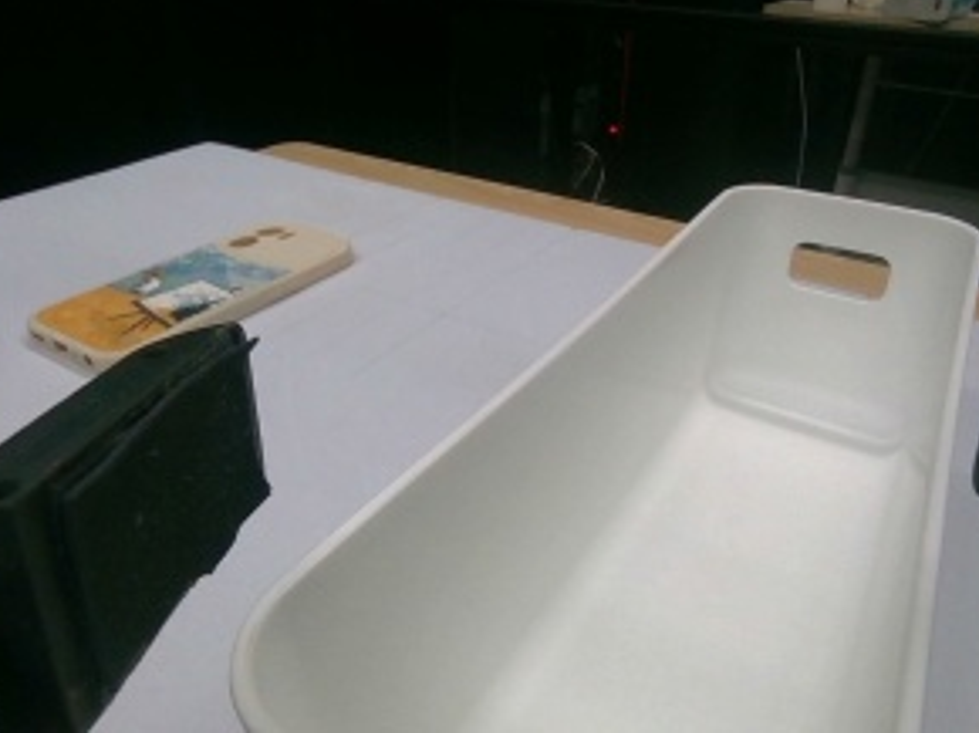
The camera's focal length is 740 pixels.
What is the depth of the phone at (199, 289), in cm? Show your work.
Real size ≈ 17.1 cm
Opposite edges: (43, 347), (341, 238)
Size in pixels = √((341 - 43)² + (347 - 238)²) = 317 px
Depth = focal length · real size / size in pixels = 740 · 17.1 / 317 = 39.9 cm
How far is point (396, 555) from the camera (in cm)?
15.2
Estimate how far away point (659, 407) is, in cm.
28.8
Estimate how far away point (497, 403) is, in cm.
17.3
